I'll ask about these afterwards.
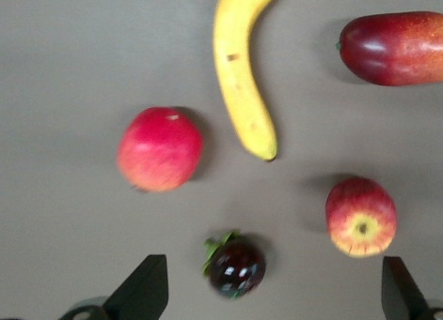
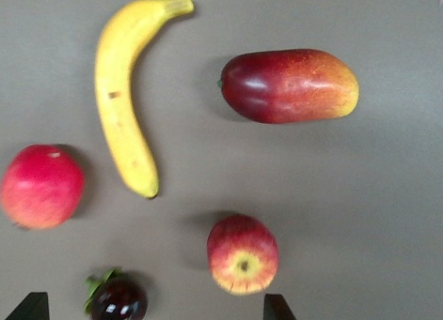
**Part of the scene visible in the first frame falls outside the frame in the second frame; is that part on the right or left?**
left

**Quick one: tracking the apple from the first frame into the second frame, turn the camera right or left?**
left

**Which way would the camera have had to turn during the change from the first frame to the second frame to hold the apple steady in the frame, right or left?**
left

